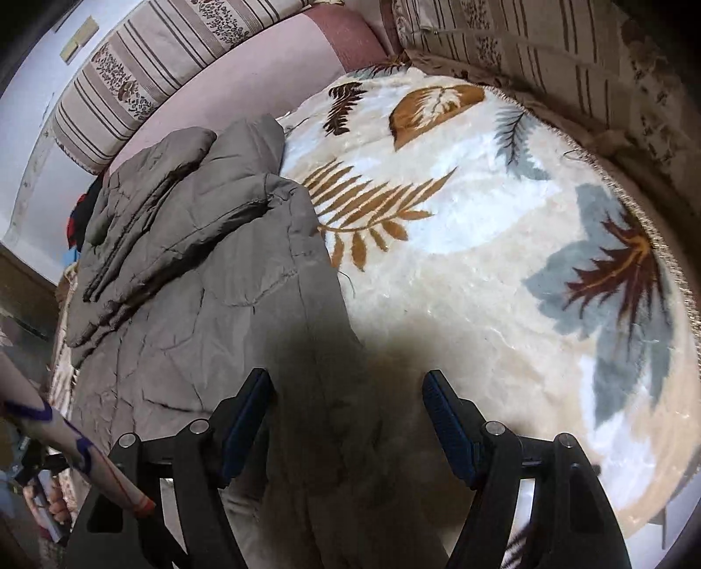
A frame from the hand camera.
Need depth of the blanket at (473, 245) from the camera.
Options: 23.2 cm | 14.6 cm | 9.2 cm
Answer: 14.6 cm
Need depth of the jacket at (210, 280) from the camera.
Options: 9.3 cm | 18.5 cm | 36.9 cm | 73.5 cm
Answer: 18.5 cm
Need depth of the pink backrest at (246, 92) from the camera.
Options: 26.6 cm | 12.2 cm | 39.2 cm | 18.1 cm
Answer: 39.2 cm
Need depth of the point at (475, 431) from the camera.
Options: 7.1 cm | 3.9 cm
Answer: 7.1 cm
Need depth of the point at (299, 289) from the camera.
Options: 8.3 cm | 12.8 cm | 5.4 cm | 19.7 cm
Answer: 12.8 cm
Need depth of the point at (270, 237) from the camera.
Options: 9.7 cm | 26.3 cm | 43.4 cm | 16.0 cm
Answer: 16.0 cm
